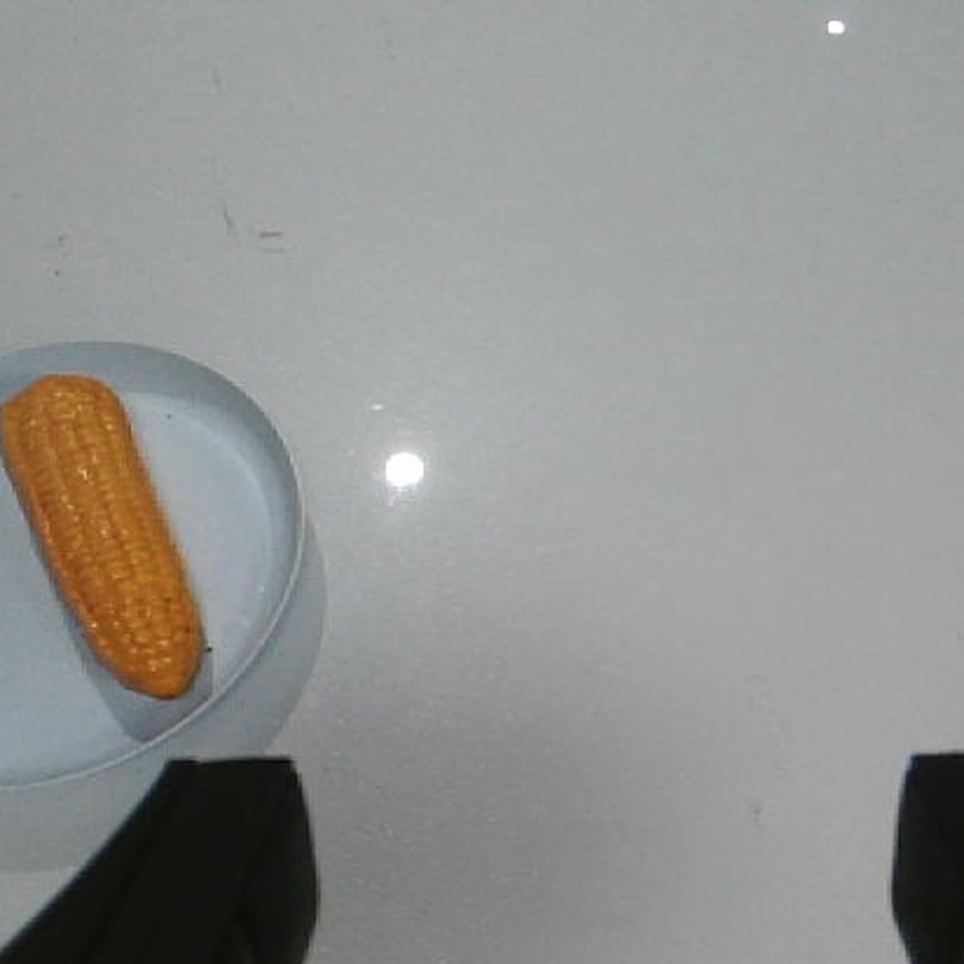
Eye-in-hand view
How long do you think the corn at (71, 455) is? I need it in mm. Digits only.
129
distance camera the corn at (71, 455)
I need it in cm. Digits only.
41.5
